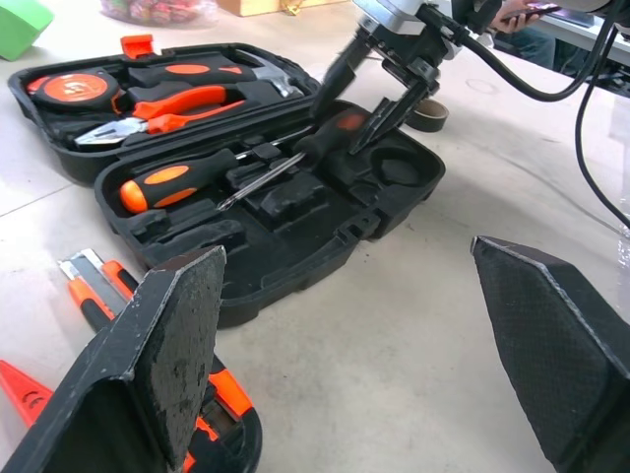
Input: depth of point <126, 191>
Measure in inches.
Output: 9.3 in
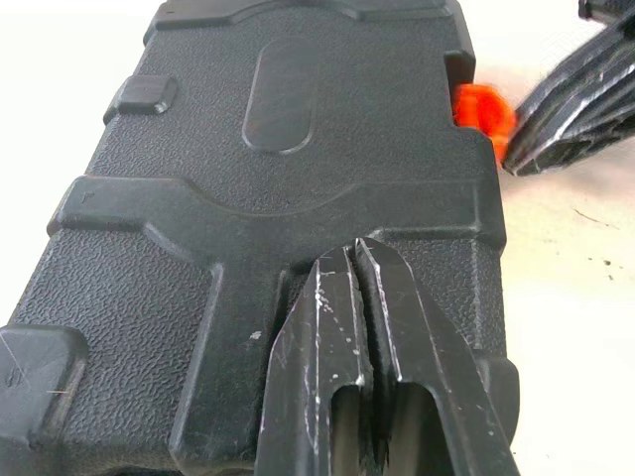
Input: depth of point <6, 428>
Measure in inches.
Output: 3.1 in
